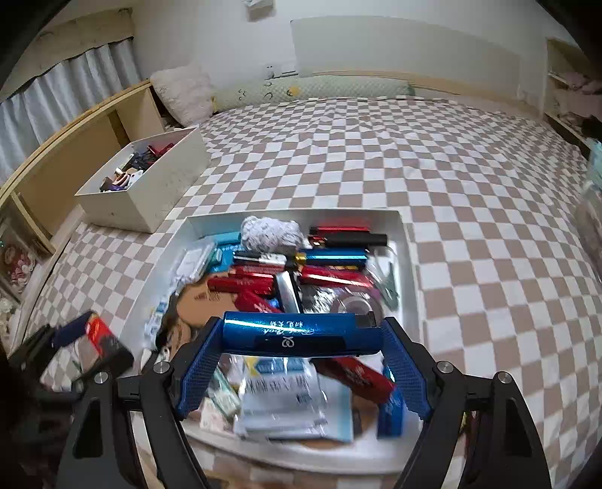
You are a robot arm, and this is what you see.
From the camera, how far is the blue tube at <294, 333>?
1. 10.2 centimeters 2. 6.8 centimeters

1

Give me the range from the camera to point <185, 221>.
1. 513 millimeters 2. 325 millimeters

2

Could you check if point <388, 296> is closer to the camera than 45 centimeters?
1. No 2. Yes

2

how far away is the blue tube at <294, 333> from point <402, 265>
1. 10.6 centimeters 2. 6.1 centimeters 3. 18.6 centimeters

3

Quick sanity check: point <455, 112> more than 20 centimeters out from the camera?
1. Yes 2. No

1

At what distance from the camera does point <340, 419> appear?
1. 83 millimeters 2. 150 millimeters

2

